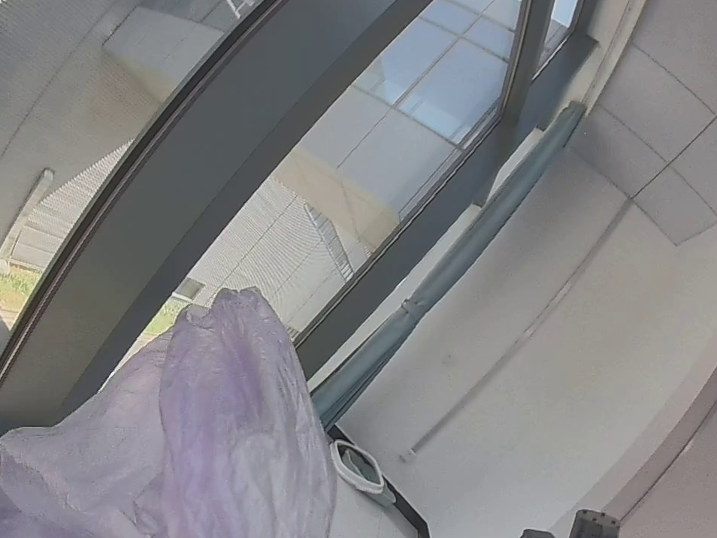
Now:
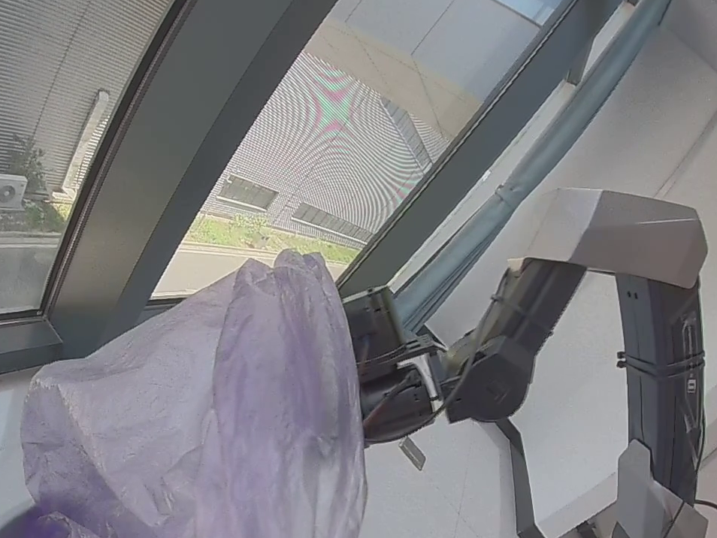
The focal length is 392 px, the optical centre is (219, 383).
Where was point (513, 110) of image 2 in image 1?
[420, 236]
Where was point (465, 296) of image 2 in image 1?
[371, 401]
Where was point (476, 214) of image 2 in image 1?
[383, 323]
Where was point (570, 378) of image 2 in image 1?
[471, 470]
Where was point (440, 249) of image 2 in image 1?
[350, 355]
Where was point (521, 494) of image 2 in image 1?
out of view
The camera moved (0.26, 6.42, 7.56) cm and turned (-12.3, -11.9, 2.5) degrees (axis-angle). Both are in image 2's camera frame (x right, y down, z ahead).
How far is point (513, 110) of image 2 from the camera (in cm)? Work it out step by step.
Same point in image 1: (420, 236)
Lens distortion: too large to triangulate
Depth by eye: about 112.5 cm
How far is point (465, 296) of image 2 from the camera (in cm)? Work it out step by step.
Same point in image 1: (371, 401)
Lens distortion: too large to triangulate
Depth by eye: about 236.8 cm
